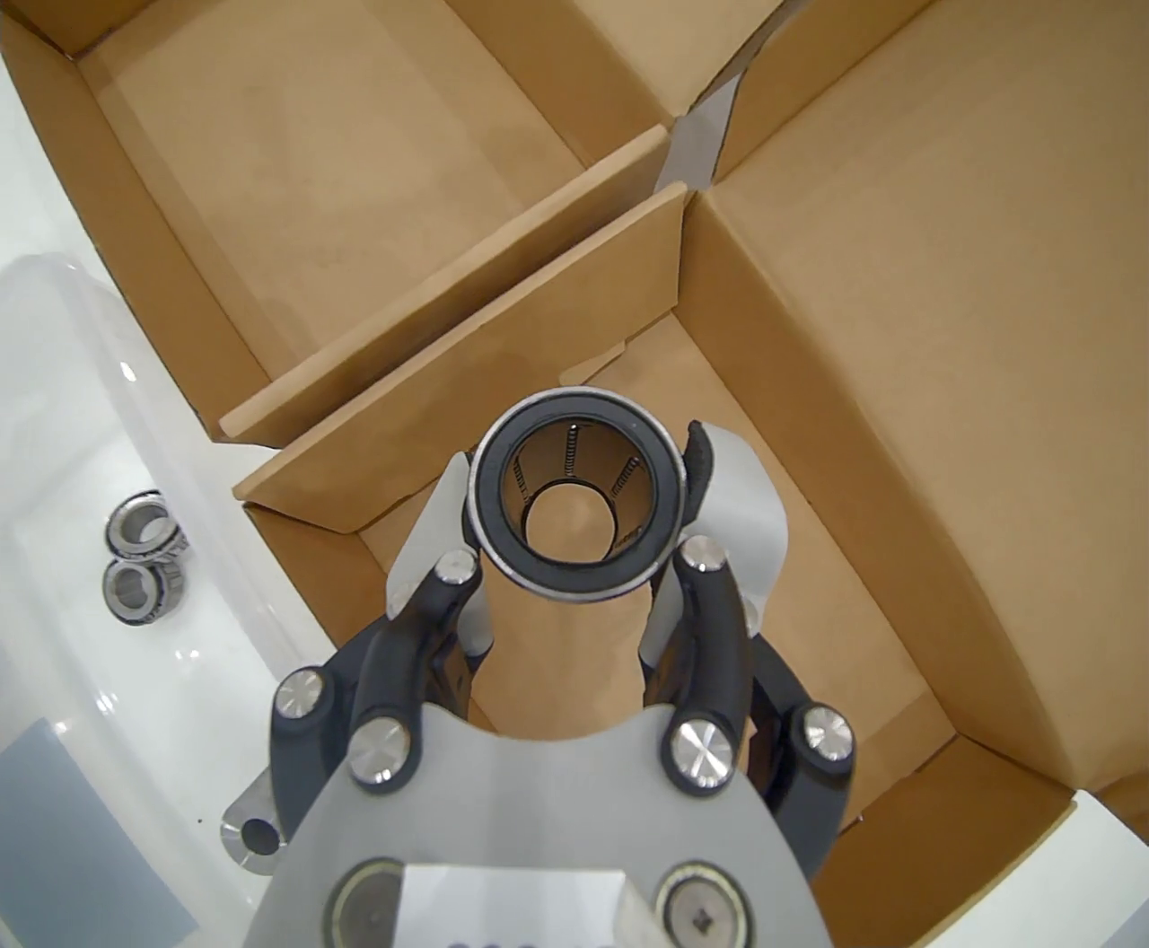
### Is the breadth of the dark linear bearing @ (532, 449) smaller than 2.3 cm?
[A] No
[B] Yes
A

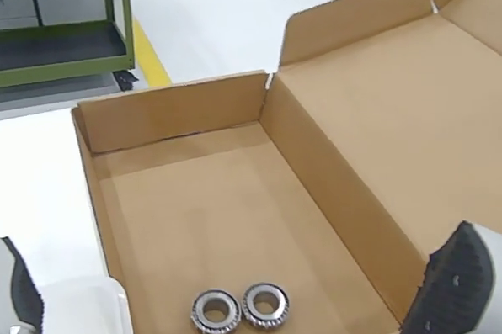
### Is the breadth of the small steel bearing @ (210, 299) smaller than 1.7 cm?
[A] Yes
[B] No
B

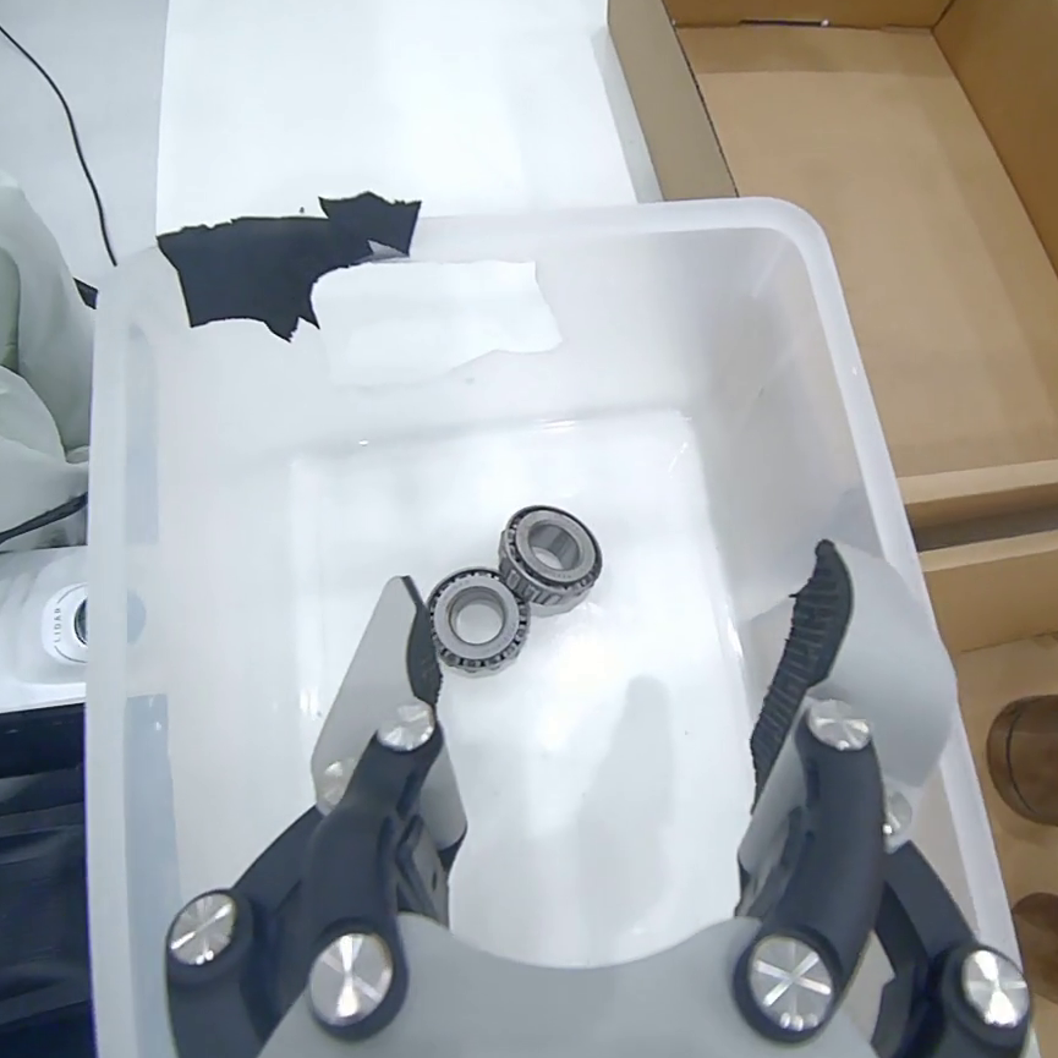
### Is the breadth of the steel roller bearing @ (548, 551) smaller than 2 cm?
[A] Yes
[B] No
B

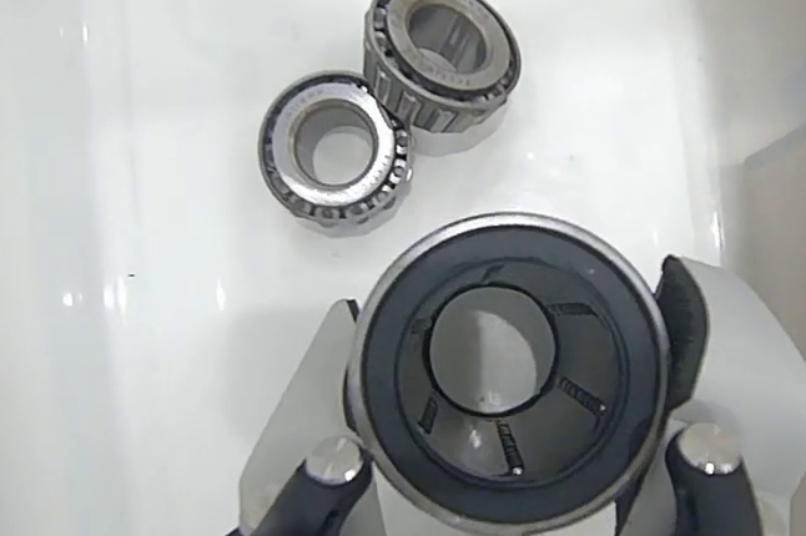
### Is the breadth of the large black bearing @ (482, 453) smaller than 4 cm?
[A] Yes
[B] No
B

